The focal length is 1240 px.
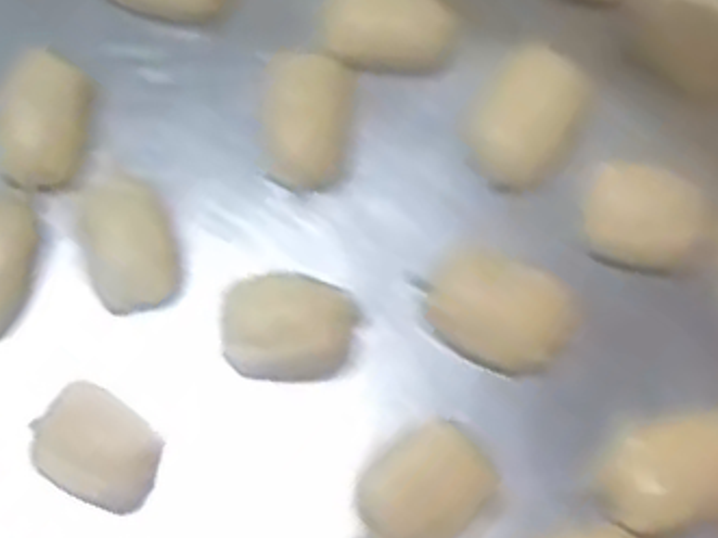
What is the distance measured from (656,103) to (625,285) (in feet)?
0.291

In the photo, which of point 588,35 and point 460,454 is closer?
point 460,454

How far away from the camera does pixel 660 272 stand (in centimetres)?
57.0

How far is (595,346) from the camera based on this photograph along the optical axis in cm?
57.5

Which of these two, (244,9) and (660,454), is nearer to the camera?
(660,454)

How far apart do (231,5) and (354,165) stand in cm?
12.2

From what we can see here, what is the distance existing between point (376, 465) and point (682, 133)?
0.211 meters

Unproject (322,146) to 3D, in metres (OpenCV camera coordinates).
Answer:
(-0.017, -0.056, 0.569)

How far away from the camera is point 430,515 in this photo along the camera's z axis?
0.527 m

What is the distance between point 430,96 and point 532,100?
4.6 cm

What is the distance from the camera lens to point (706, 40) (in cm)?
57.7

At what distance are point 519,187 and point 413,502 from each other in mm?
152

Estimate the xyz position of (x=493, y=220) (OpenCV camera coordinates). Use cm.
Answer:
(6.1, -2.2, 57.5)

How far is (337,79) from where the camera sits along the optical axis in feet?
1.879

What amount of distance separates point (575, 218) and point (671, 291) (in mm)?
52

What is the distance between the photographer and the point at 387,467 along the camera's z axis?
1.730 feet

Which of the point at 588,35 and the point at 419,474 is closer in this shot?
the point at 419,474

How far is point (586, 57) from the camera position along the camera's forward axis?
0.598 m

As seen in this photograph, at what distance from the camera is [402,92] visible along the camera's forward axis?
577mm

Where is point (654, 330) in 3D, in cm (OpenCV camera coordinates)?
(13.1, 2.7, 57.4)

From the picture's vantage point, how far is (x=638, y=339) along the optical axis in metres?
0.574
